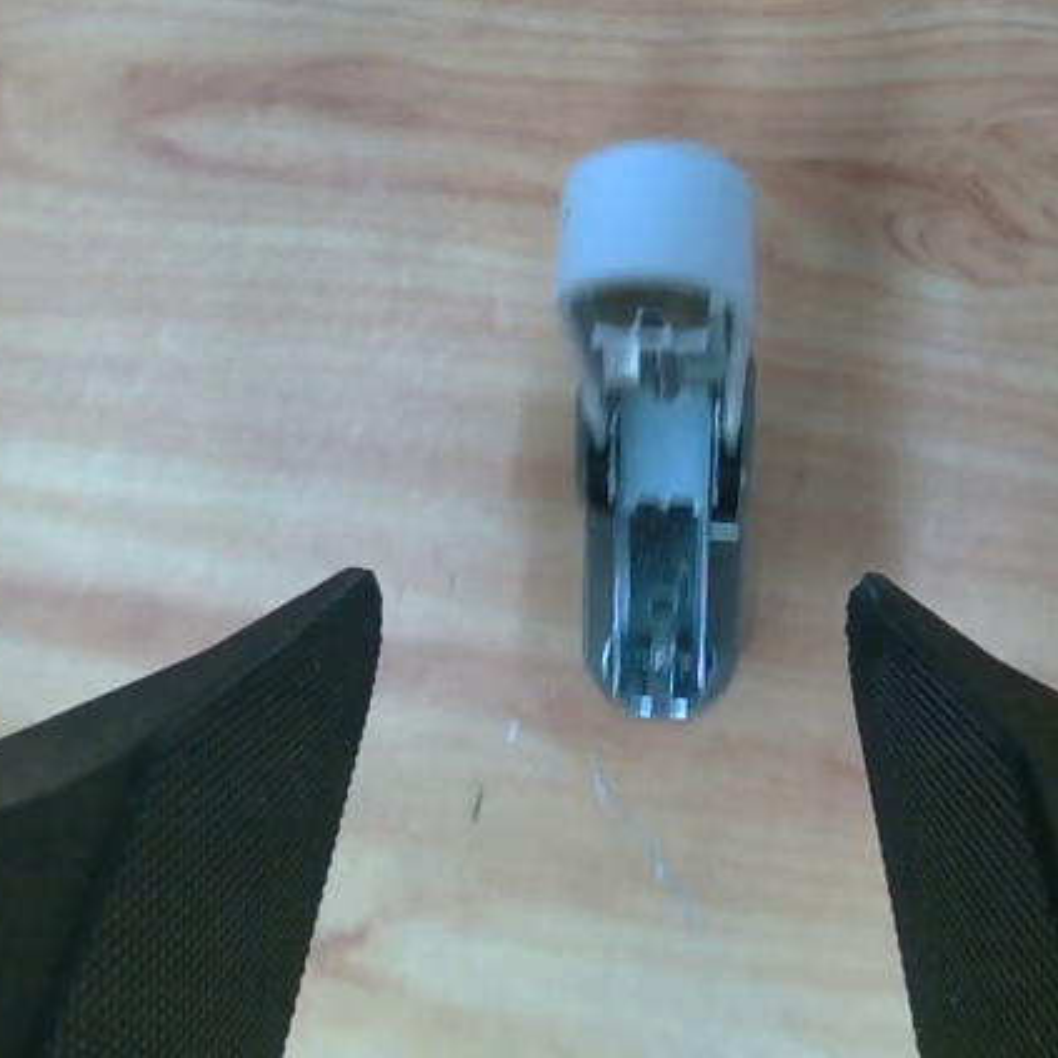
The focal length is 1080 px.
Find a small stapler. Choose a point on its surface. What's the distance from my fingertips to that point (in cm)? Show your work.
Where the fingertips would meet: at (610, 593), depth: about 14.9 cm
Small stapler: at (659, 201), depth: about 11.2 cm
Forward = object depth - fingertip depth = 11.2 - 14.9 = -3.7 cm
Right of the fingertips: about 0.7 cm
Down from the fingertips: about -4.5 cm
Distance = sqrt(forward^2 + right^2 + down^2) = sqrt((-3.7)^2 + 0.7^2 + (-4.5)^2) = 5.9 cm
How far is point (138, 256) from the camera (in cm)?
18.5
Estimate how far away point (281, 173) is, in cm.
18.1
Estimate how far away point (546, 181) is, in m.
0.179
